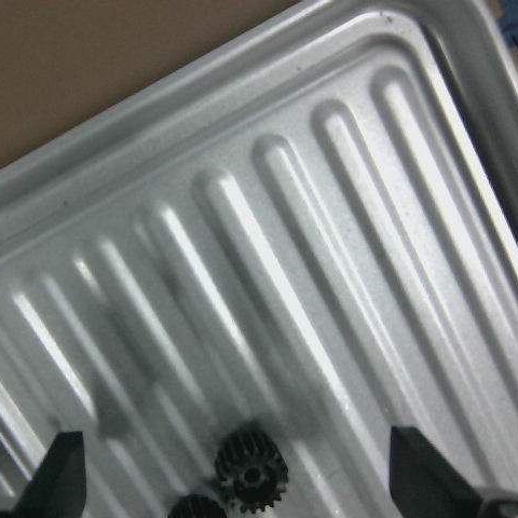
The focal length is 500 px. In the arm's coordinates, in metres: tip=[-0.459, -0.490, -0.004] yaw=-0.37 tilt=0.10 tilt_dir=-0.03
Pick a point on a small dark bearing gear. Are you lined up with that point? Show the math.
Small dark bearing gear: pixel (251, 473)
Going straight down, the gripper lands at: (233, 441)
Error right in the image ≈ 0.005 m
Error up in the image ≈ -0.009 m
Image right, in the arm's axes = (cos(yaw), sin(yaw)) = (cos(-0.37), sin(-0.37)) = (0.932, -0.362)
Image up, in the arm's axes = (-sin(yaw), cos(yaw)) = (0.362, 0.932)
Move = error right × image right + error up × image up = 0.005 × (0.932, -0.362) + (-0.009) × (0.362, 0.932) = (0.001, -0.010) m
New position = tip + move = (-0.459, -0.490) + (0.001, -0.010) = (-0.458, -0.500) m
Length of the move = √(0.001² + (-0.010)²) = 0.010 m
Lined up (within 0.02 m)? 0.010 < 0.02, so yes
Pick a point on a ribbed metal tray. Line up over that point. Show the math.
Ribbed metal tray: pixel (65, 163)
Going straight down, the gripper lands at: (233, 441)
Error right in the image ≈ -0.049 m
Error up in the image ≈ 0.087 m
Image right, in the arm's axes = (cos(yaw), sin(yaw)) = (cos(-0.37), sin(-0.37)) = (0.932, -0.362)
Image up, in the arm's axes = (-sin(yaw), cos(yaw)) = (0.362, 0.932)
Move = error right × image right + error up × image up = -0.049 × (0.932, -0.362) + 0.087 × (0.362, 0.932) = (-0.014, 0.099) m
New position = tip + move = (-0.459, -0.490) + (-0.014, 0.099) = (-0.473, -0.391) m
Length of the move = √((-0.014)² + 0.099²) = 0.100 m
Lined up before the move (within 0.02 m)? 0.100 ≥ 0.02, so no
